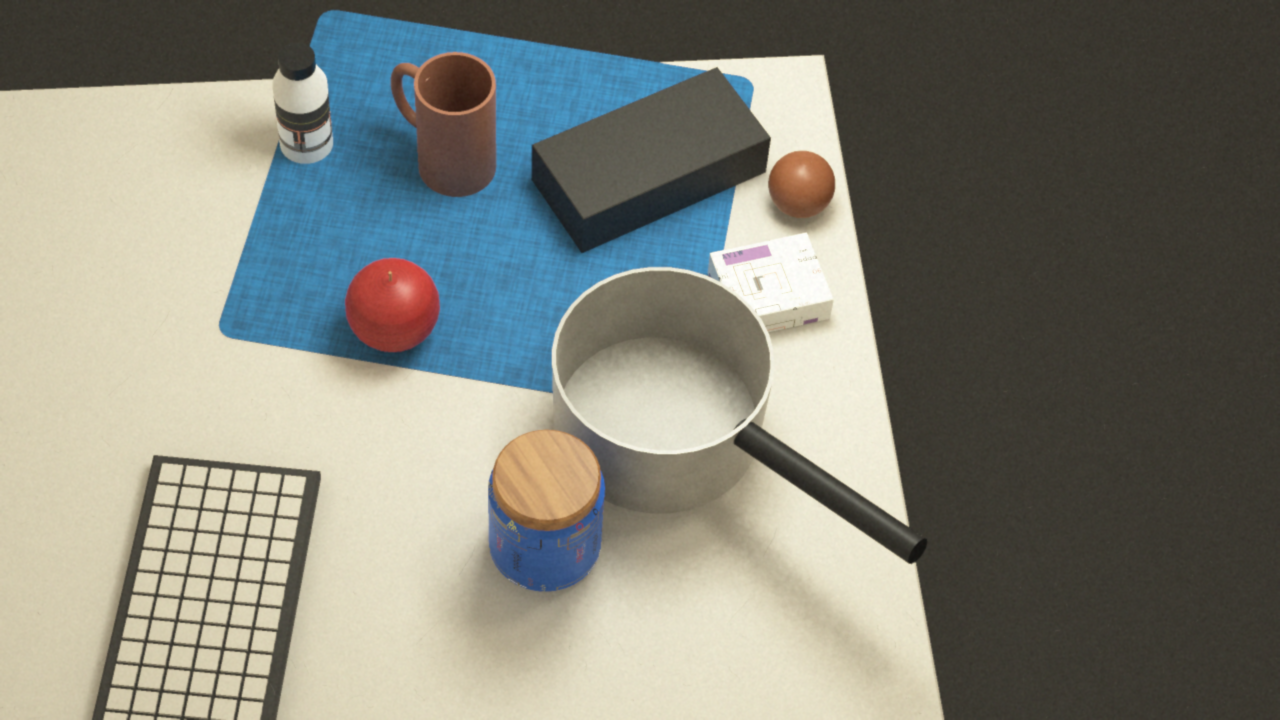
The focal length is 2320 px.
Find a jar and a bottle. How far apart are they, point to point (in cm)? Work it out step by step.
Jar: at (545, 510), depth ≈ 167.3 cm
Bottle: at (302, 105), depth ≈ 190.3 cm
Offset in the image plane ≈ 38.1 cm
Depth offset = 190.3 − 167.3 = 23.0 cm
Total distance = √(offset in the image plane² + depth offset²) = √(38.1² + 23.0²) = 44.5 cm
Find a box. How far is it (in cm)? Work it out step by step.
Pixel: (776, 280)
Edge pixels: (761, 242), (780, 329)
Size in pixels = √((780 − 761)² + (329 − 242)²) = 89 px
Actual size ≈ 7.6 cm
Depth = focal length × actual size ÷ size in pixels = 2320 × 7.6 ÷ 89 = 198.1 cm
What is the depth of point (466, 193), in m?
1.954
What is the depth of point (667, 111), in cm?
195.4
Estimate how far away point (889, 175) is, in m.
2.795
